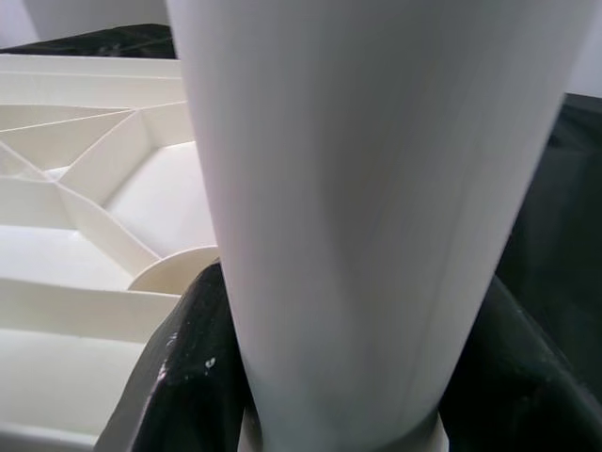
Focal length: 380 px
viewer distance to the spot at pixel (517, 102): 46 mm
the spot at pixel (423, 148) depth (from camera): 47 mm
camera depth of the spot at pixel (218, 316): 62 mm
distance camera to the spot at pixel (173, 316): 65 mm
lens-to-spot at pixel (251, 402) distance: 64 mm
